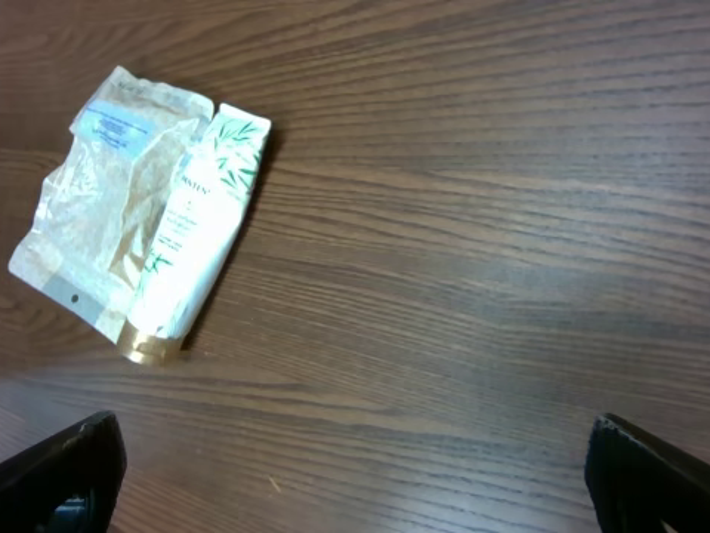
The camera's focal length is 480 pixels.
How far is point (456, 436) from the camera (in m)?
0.31
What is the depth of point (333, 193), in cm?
35.3
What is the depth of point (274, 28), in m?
0.38
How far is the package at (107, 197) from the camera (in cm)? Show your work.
Real span ≈ 22.0 cm
Edge pixels: (61, 304), (156, 84)
Span in the image = √((156 − 61)² + (304 − 84)²) = 240 px
Distance from the camera = focal length × real span ÷ span in the image = 480 × 22.0 ÷ 240 = 44.0 cm
